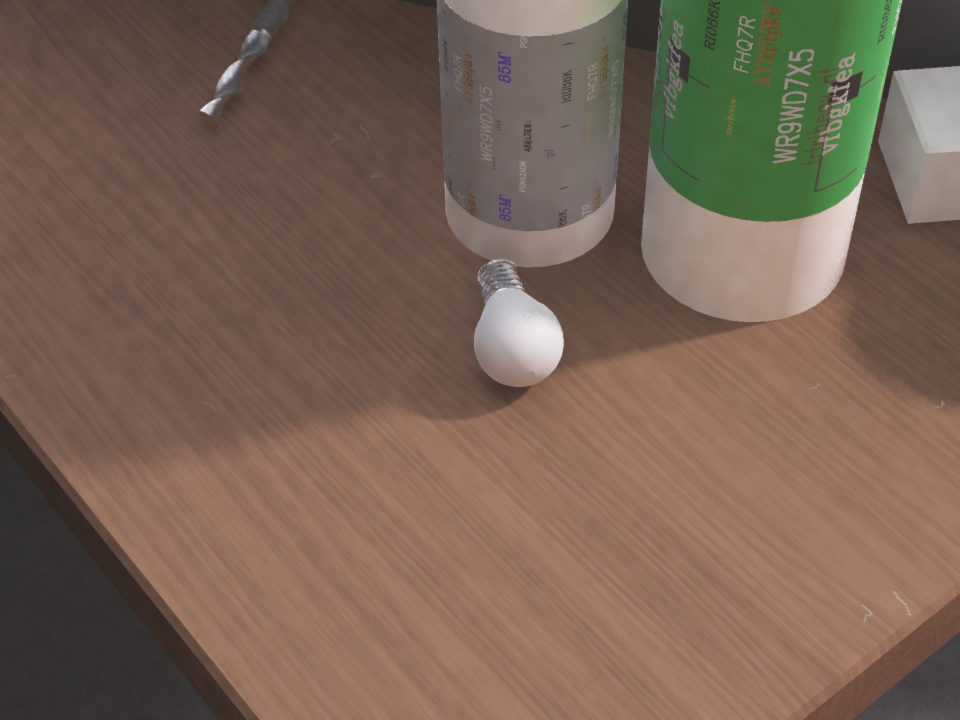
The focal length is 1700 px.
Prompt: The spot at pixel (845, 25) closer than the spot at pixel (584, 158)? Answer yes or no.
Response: yes

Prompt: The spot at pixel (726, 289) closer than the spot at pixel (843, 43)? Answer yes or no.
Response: no

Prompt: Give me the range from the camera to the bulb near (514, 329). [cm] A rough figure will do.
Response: The distance between the lens and the bulb near (514, 329) is 45 cm.

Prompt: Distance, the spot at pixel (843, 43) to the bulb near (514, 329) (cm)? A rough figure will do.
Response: As the crow flies, the spot at pixel (843, 43) to the bulb near (514, 329) is 11 cm.

